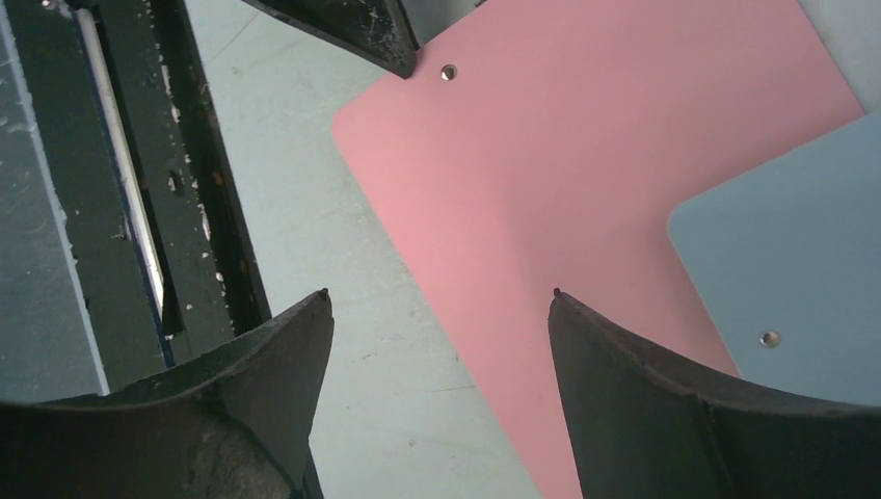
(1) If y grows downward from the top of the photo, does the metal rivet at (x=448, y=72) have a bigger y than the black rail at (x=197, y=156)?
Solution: No.
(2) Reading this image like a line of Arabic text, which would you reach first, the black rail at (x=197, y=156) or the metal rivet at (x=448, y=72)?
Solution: The metal rivet.
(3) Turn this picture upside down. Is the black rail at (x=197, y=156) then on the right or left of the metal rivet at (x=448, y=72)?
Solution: Right.
